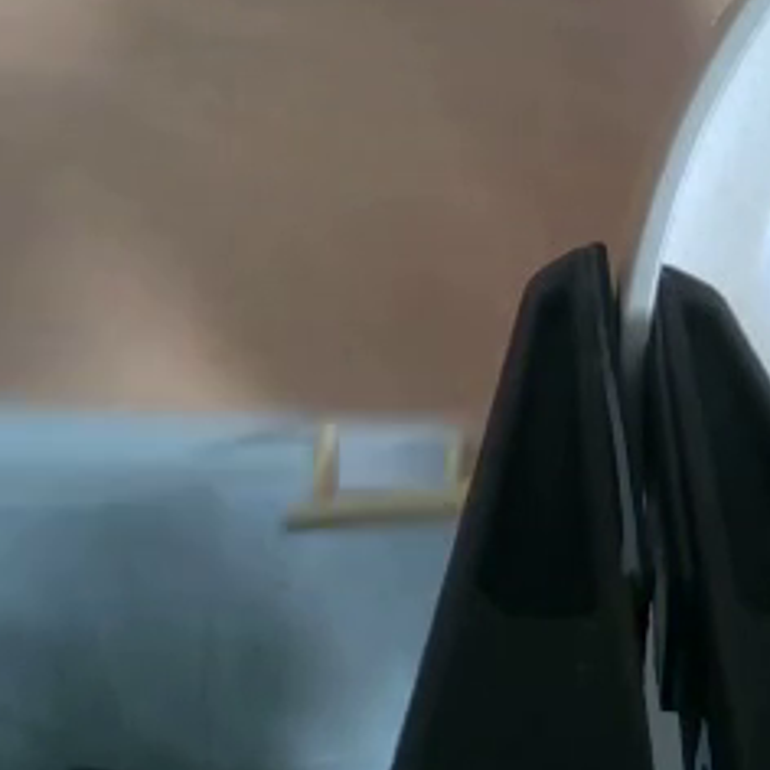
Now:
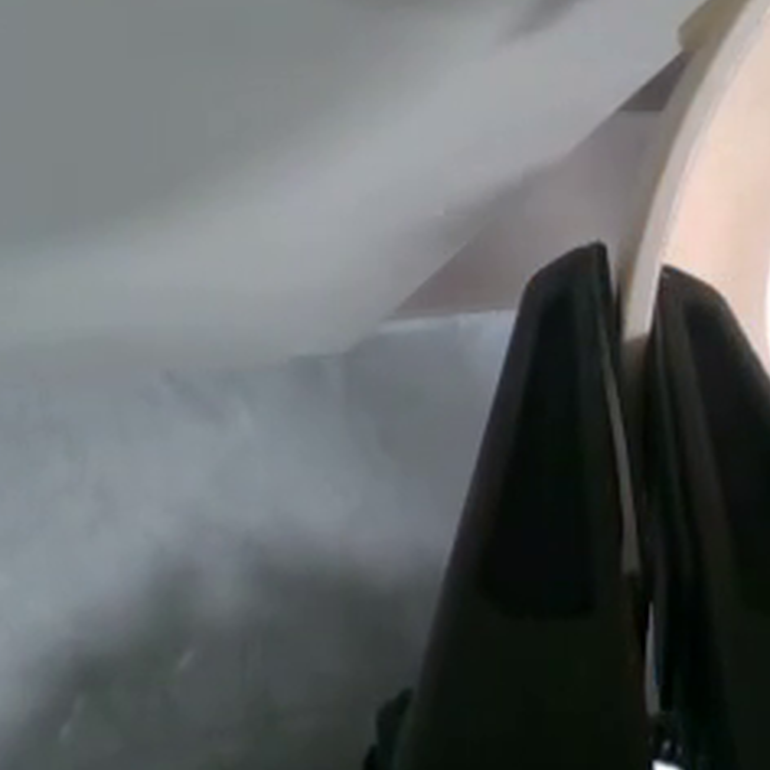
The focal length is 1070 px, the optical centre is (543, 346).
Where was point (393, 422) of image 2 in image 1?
[131, 548]
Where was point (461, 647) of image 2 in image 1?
on the gripper
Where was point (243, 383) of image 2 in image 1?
out of view
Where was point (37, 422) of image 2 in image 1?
out of view
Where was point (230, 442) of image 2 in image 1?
out of view
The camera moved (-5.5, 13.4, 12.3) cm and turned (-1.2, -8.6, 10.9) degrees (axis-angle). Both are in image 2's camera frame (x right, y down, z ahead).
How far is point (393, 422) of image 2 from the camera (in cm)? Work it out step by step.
Match in image 1: (131, 548)
Lens distortion: small
Corrected for the turn = (131, 548) rotated by (1.2, 8.6, -10.9) degrees = (348, 573)
Parallax in y = 573 − 422 = 151 px
Pixels from centre = 573 − 346 = 227 px
Depth = (focal length × move down − pixels from centre × move ahead) / parallax = (1070 × 13.4 − 227 × 12.3) / 151 = (14338 − 2792.1) / 151 = 11545.9 / 151 = 76.5 cm
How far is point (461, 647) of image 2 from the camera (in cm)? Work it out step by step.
Match in image 1: it moves with the camera, so can't triangulate
Estimated depth ≈ 7.4 cm
